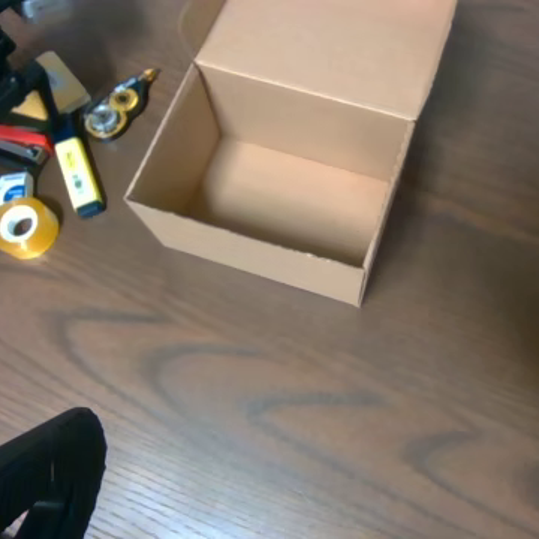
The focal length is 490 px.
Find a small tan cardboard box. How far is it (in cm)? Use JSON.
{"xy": [261, 193], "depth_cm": 47.3}
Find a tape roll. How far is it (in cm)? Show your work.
Pixel: (24, 225)
Edges: (11, 253), (37, 199)
Span in pixels = √((37 − 11)² + (253 − 199)²) = 60 px
Physical span ≈ 5.5 cm
Distance = focal length × physical span / span in pixels = 490 × 5.5 / 60 = 44.9 cm
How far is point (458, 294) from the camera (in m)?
0.44
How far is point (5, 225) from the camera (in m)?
0.45
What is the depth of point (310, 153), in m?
0.47
